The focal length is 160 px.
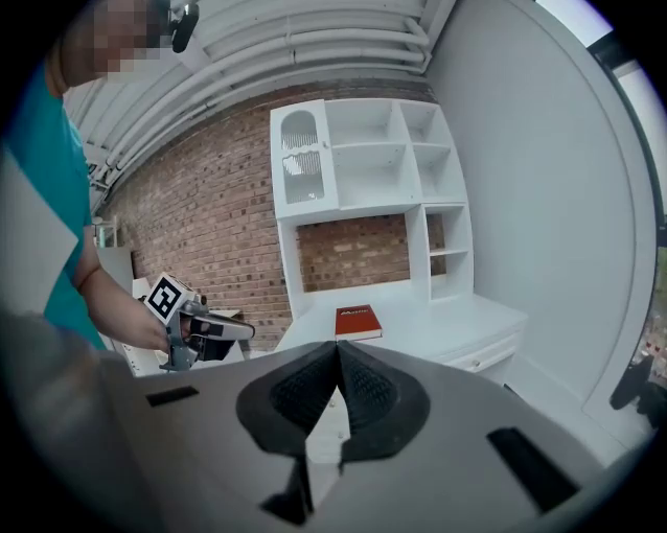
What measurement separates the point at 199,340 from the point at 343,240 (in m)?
0.912

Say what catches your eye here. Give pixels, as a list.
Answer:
- knob [477, 363]

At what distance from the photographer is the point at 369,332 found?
0.536 metres

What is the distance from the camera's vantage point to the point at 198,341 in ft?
0.684

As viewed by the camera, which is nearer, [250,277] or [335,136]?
[335,136]

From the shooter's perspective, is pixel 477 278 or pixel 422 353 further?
pixel 477 278

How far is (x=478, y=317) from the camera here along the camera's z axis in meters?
0.502

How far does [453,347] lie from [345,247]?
31.37 inches

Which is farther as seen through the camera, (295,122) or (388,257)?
(388,257)

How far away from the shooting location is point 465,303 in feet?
2.098

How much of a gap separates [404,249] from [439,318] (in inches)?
21.69

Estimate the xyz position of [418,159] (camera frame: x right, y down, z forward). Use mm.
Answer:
(512, -652, 782)

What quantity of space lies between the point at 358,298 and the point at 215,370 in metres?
0.937

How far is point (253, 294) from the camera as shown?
109.4cm

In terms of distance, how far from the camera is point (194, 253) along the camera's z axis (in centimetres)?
108.3

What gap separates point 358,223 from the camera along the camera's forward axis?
39.55 inches

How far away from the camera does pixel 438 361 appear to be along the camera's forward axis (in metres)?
0.396

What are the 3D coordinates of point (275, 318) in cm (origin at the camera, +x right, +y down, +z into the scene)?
(-43.0, 38.3, 110.8)
